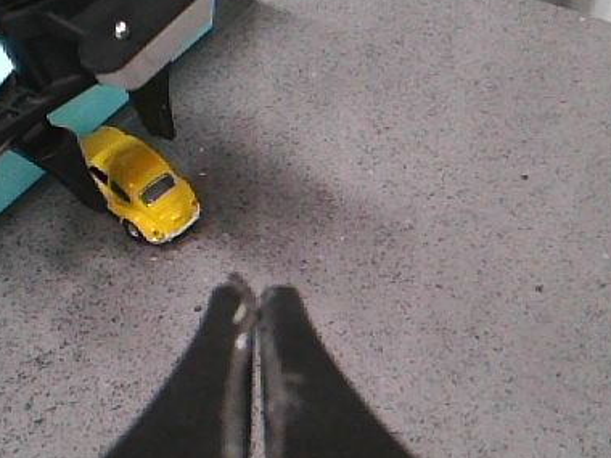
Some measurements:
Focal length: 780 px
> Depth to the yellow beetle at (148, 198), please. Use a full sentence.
The yellow beetle at (148, 198) sits 48.5 cm from the camera.
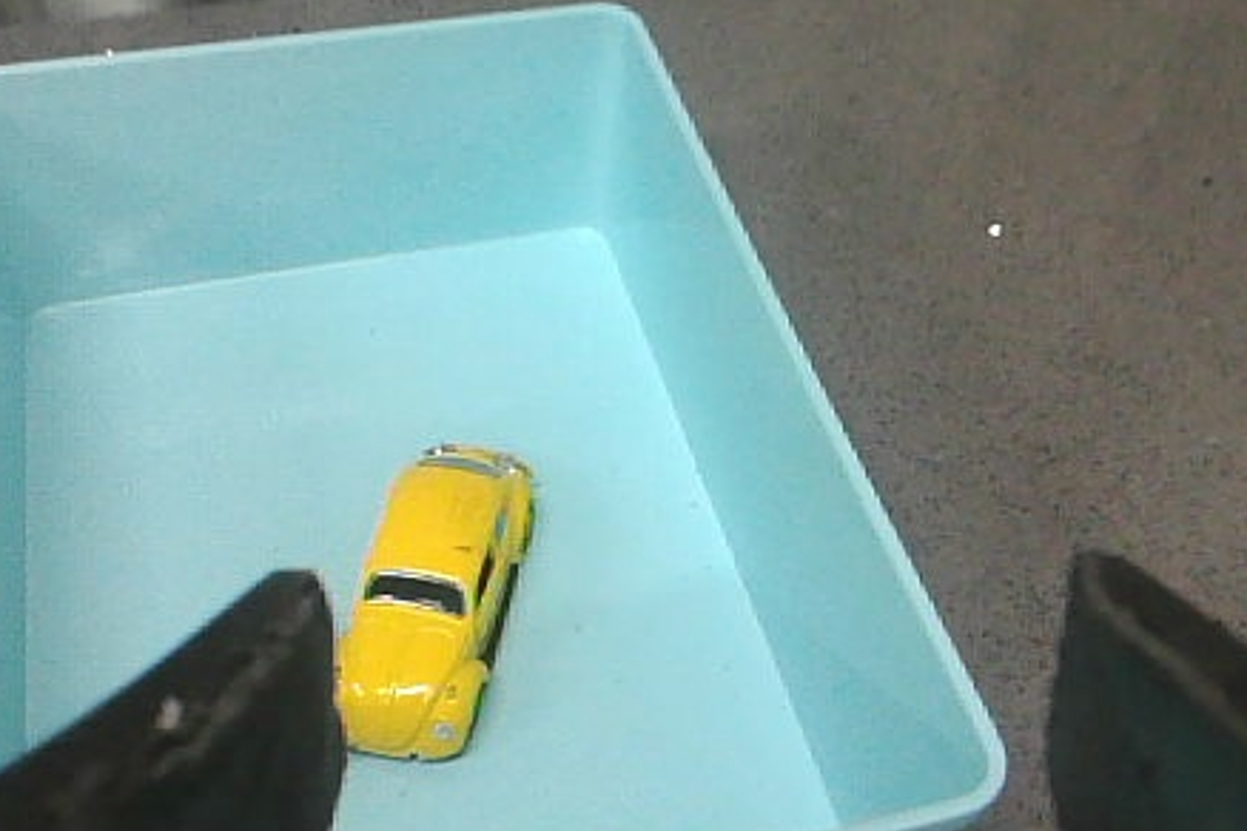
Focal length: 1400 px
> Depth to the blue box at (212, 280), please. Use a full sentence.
The blue box at (212, 280) sits 53.1 cm from the camera.
